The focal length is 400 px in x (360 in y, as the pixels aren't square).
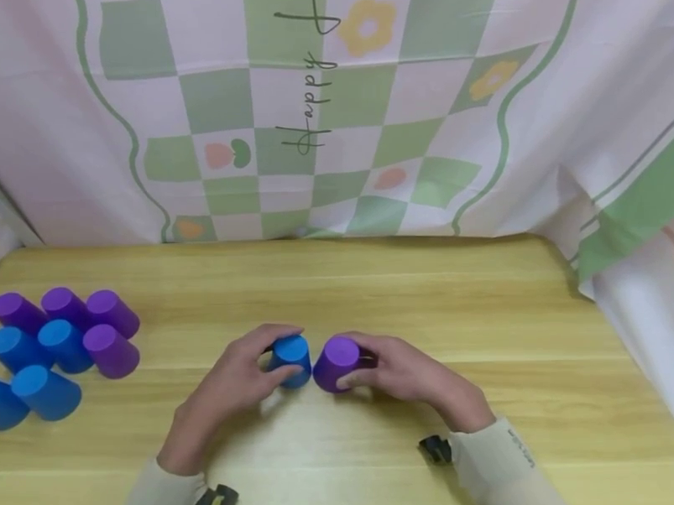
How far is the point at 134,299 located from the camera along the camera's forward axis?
62.2 centimetres

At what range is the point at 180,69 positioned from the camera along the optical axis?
1.420 feet

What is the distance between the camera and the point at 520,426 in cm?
57.3

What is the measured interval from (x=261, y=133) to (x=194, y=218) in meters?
0.221

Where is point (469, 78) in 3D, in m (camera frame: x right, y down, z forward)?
(0.152, -0.228, 0.508)

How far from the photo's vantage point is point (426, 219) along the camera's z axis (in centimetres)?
69.1

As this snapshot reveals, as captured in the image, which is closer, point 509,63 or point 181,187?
point 509,63

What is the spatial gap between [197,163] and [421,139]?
31.8cm

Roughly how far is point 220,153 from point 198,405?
367mm

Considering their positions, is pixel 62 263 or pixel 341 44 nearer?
pixel 341 44

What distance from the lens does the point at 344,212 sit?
0.709 meters

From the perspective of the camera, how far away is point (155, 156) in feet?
1.754

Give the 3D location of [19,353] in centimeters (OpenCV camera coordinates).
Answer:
(-40.9, 14.8, 45.7)

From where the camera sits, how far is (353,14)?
1.367 feet

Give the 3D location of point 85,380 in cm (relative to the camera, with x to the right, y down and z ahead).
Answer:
(-36.1, 20.7, 52.6)

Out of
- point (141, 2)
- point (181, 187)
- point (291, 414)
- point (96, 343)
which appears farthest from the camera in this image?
point (181, 187)

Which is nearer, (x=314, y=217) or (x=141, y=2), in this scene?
(x=141, y=2)

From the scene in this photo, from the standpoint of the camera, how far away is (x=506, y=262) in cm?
76.0

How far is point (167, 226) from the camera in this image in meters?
0.682

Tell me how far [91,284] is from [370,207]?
1.640 feet

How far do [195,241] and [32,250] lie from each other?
1.029 ft

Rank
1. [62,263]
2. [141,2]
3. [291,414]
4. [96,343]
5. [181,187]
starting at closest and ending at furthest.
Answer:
[141,2] → [96,343] → [291,414] → [181,187] → [62,263]

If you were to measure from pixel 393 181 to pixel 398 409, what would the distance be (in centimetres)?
37.3
